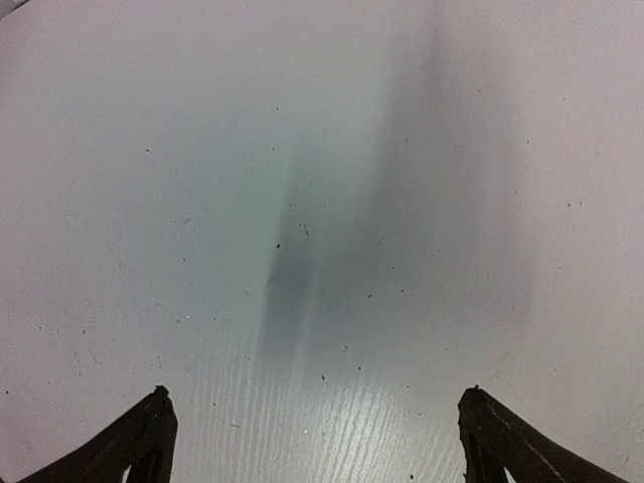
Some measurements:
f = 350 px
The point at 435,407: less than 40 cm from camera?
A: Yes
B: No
A
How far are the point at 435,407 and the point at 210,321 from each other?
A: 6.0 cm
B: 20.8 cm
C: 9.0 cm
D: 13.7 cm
D
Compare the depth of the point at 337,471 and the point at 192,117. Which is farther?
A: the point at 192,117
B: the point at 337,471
A
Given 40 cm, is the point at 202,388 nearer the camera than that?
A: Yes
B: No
A
